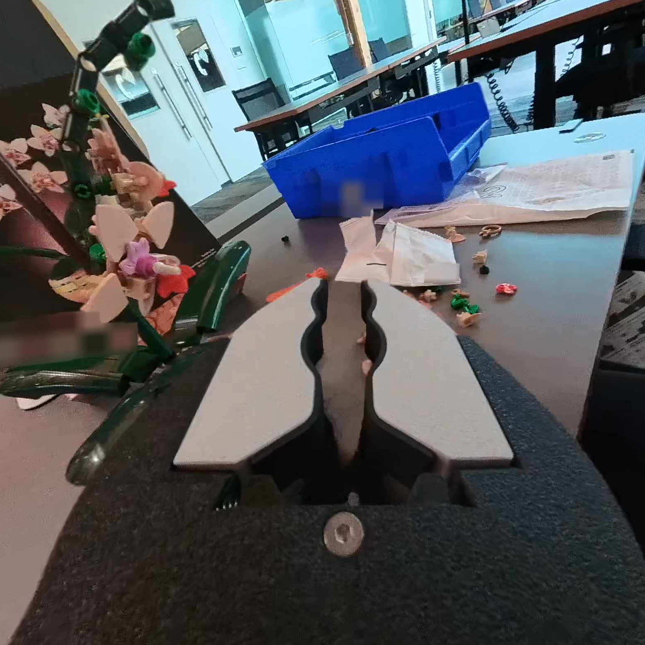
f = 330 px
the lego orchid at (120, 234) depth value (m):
0.119
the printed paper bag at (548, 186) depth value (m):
0.350
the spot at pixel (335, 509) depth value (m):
0.054
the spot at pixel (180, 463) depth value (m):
0.068
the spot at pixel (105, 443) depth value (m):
0.145
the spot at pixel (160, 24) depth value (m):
4.059
